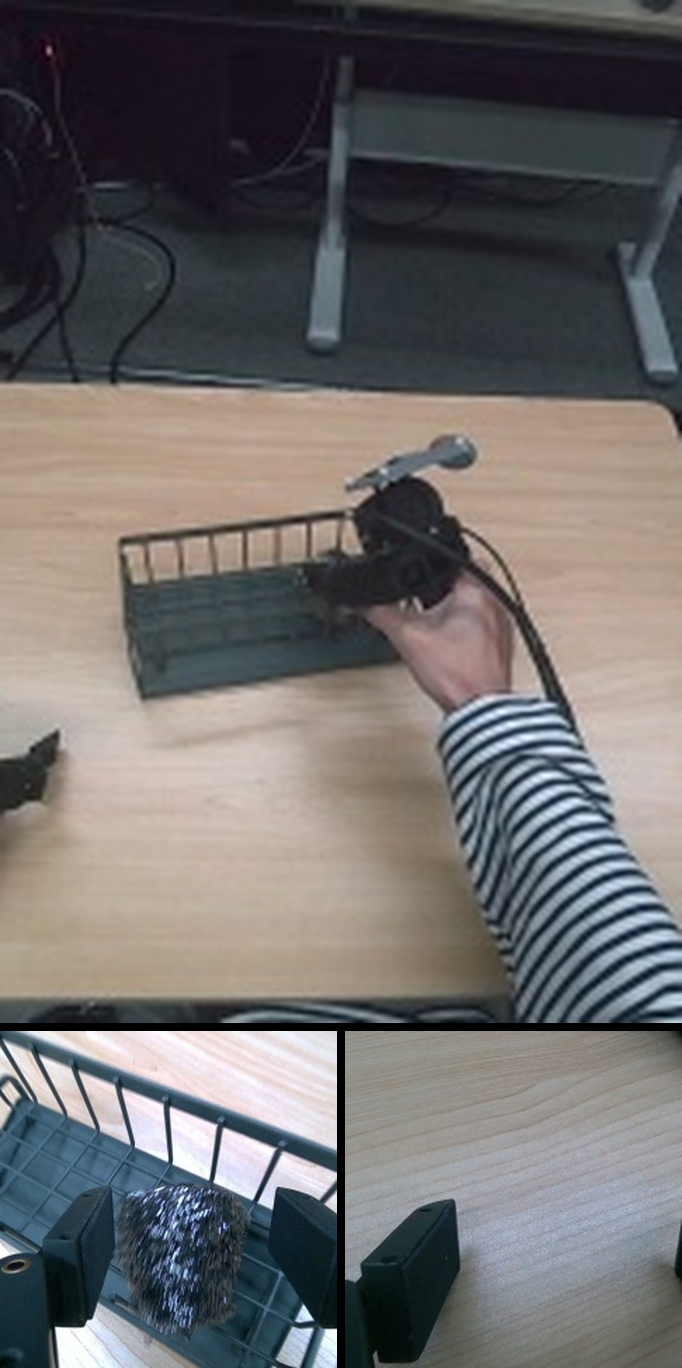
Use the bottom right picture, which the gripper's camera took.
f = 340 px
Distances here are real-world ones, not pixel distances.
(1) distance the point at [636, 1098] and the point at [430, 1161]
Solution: Approx. 0.090 m.
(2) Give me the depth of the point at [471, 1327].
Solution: Approx. 0.100 m.
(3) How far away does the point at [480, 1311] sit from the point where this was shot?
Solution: Approx. 0.102 m.
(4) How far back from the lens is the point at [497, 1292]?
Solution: Approx. 0.104 m.
